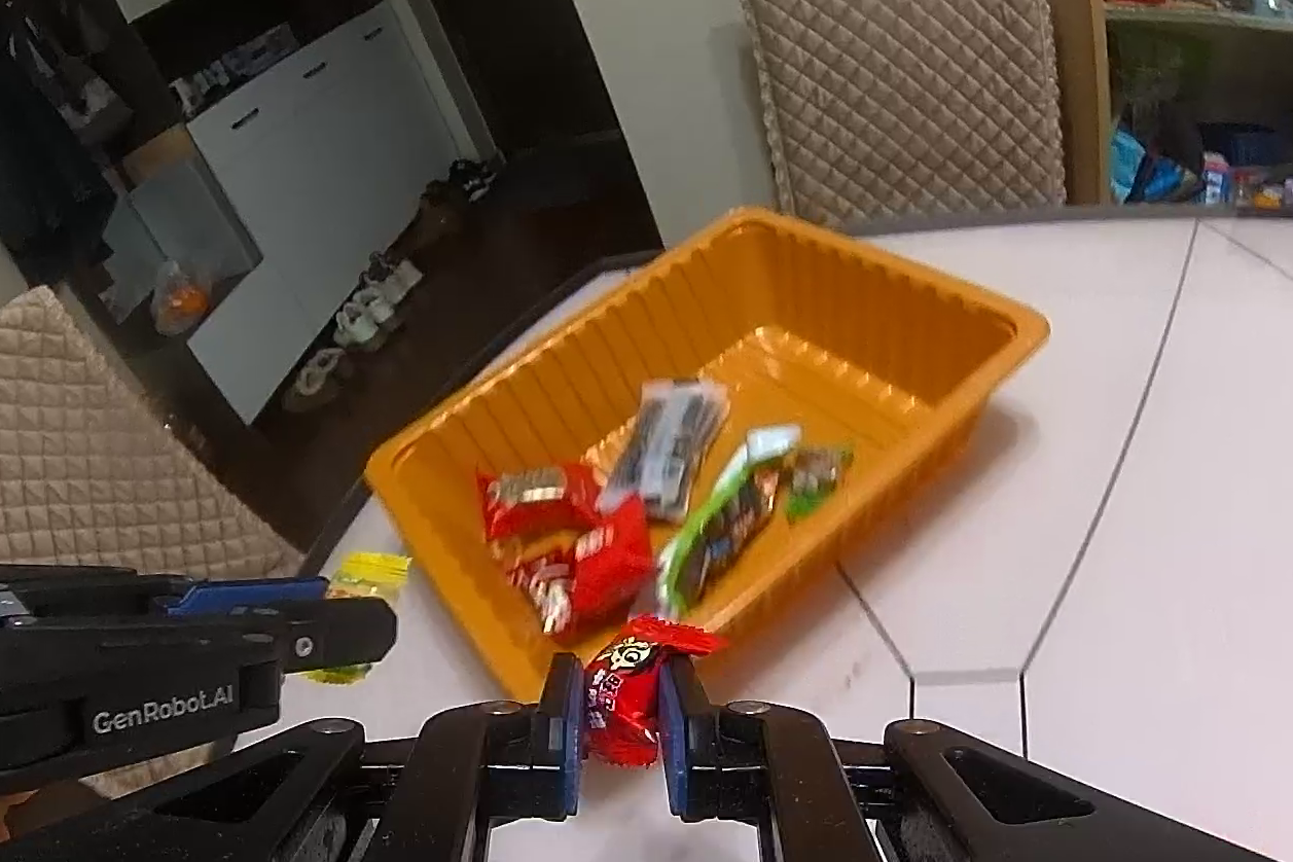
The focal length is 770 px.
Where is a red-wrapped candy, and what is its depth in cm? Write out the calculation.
Location: (544, 499)
Endpoints: (481, 507), (598, 491)
Apparent span = √((598 - 481)² + (507 - 491)²) = 118 px
Actual span ≈ 6.0 cm
Depth = focal length · actual span / apparent span = 770 · 6.0 / 118 = 39.2 cm
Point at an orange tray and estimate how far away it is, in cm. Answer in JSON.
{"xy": [853, 342], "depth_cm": 40.4}
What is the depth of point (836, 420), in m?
0.388
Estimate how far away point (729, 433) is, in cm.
40.9
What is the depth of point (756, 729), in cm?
9.8
